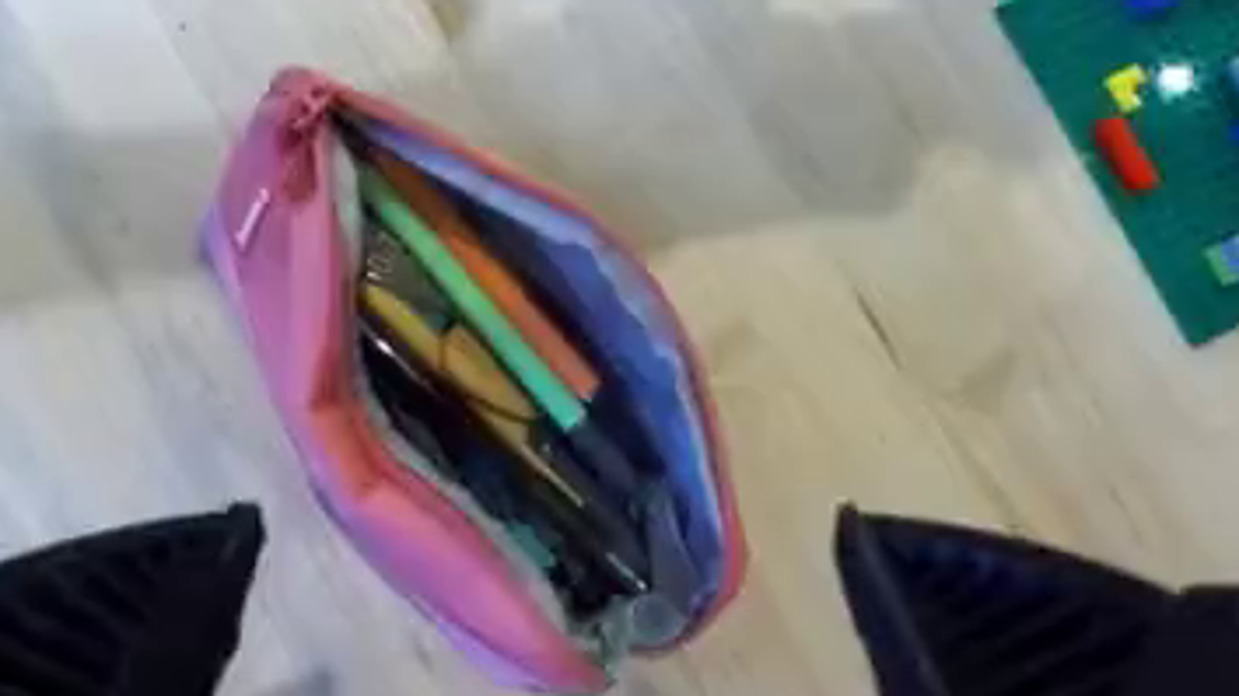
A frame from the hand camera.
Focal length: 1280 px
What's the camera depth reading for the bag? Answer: The bag sits about 42.2cm away.
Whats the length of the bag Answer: around 21.4cm
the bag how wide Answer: About 11.7cm across.
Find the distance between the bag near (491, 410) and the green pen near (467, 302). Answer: Looks like 3.7cm.
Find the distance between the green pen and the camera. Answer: Roughly 41.5cm.
